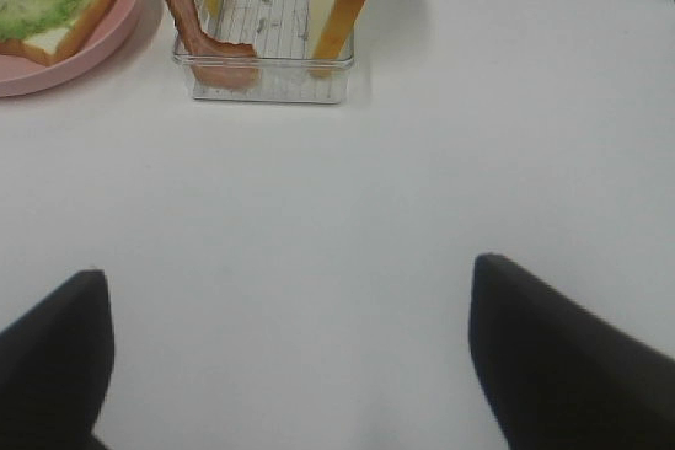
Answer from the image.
For alignment with the bacon strip, what lateral step should the arm take? left: 0.028 meters
